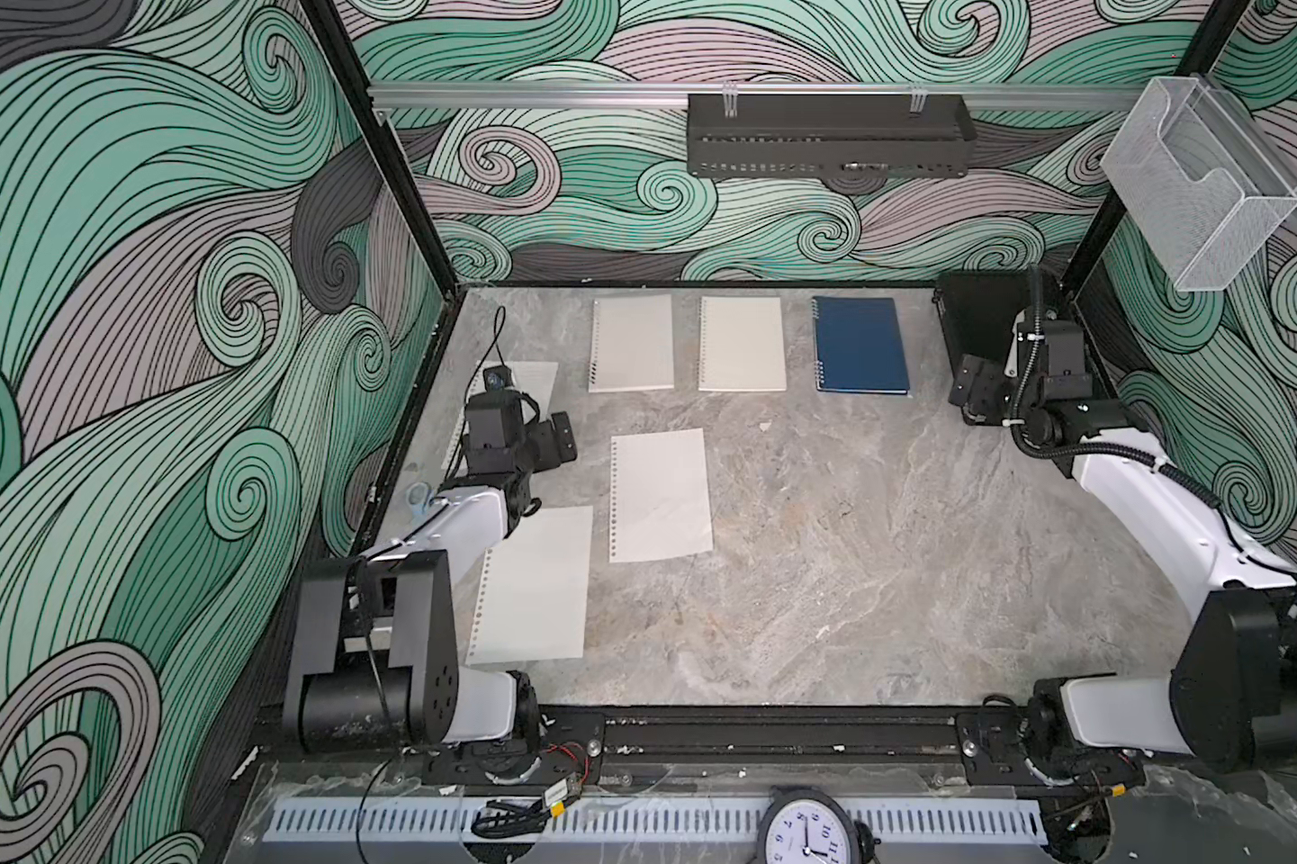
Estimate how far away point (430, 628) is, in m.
0.442
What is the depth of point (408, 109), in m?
1.006
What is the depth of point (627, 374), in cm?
109.7
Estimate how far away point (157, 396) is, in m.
0.646
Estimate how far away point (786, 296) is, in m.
1.220
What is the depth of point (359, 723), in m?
0.421
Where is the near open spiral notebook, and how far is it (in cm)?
(741, 338), 115.1 cm
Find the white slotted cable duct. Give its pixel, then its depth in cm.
(283, 823), 71.0 cm
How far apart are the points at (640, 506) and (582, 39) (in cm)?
67.1
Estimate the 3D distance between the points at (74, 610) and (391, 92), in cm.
72.1
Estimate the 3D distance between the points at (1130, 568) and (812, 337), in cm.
57.1
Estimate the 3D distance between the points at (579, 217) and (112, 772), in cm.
89.0
